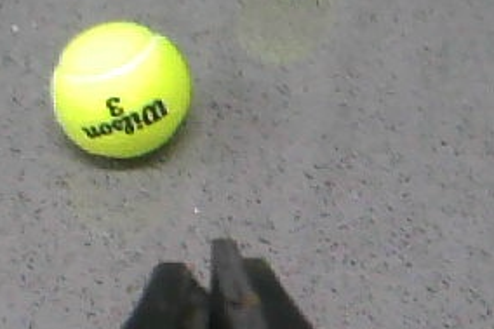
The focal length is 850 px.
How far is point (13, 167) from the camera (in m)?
0.43
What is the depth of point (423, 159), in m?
0.45
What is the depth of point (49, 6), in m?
0.53
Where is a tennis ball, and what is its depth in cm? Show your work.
Location: (122, 87)
Endpoints: (51, 89), (190, 89)
Size in pixels = 190 - 51 = 139 px
Physical size ≈ 6.7 cm
Distance = focal length · physical size / size in pixels = 850 · 6.7 / 139 = 41.0 cm
